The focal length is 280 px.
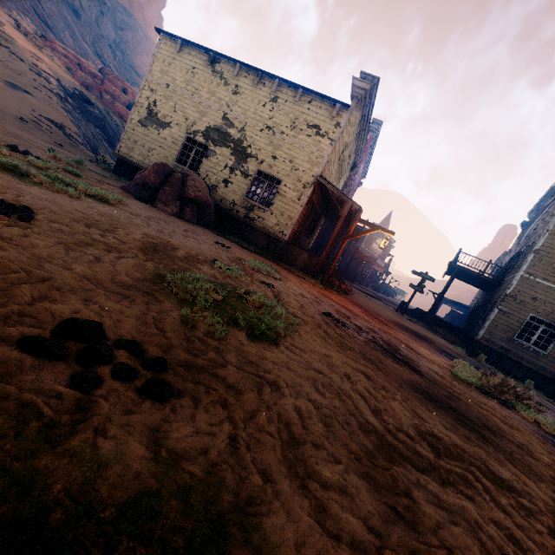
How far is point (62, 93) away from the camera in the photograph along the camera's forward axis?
2144cm

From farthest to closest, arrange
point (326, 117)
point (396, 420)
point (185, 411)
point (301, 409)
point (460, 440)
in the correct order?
point (326, 117) → point (460, 440) → point (396, 420) → point (301, 409) → point (185, 411)

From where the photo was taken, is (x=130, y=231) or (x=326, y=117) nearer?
(x=130, y=231)

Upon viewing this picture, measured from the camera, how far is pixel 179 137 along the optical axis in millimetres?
13461

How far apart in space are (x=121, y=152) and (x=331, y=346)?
1522 cm

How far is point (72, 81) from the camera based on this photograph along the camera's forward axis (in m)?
24.7

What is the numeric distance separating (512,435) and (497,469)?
200cm

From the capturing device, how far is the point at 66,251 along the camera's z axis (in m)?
2.88

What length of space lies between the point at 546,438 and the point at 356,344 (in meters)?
3.96

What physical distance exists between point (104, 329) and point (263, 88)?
45.5ft

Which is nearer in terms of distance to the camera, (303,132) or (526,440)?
(526,440)

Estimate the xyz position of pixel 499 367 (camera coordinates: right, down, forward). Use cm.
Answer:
(1170, 474, 1465)

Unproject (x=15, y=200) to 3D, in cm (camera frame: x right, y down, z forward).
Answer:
(-346, -101, 366)

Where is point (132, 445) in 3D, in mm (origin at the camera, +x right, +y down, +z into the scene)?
(-625, 722, 1194)

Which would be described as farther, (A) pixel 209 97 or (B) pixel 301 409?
(A) pixel 209 97

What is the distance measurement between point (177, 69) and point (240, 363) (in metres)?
15.9

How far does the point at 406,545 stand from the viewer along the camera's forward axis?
1.44 meters

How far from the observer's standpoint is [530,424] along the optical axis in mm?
5633

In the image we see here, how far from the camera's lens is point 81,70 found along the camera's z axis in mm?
30859

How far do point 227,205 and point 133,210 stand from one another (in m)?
6.35

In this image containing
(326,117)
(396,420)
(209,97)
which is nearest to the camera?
(396,420)

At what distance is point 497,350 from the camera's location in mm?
14617

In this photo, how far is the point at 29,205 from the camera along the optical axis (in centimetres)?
375
